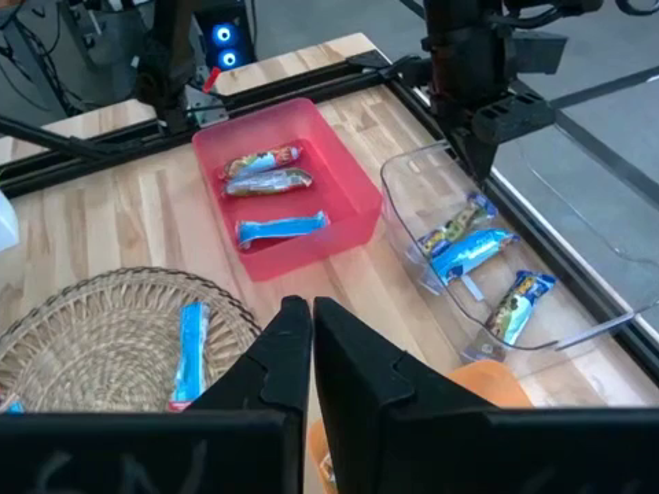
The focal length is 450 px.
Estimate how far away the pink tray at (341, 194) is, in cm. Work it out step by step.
True size: about 19.7 cm
Edges: (220, 211), (353, 159)
Size in the image = sqrt((353 - 220)^2 + (211 - 159)^2) = 143 px
Distance from the camera = focal length * true size / size in the image = 450 * 19.7 / 143 = 62.0 cm
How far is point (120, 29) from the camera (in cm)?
260.9
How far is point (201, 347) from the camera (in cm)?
48.3
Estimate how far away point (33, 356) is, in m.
0.526
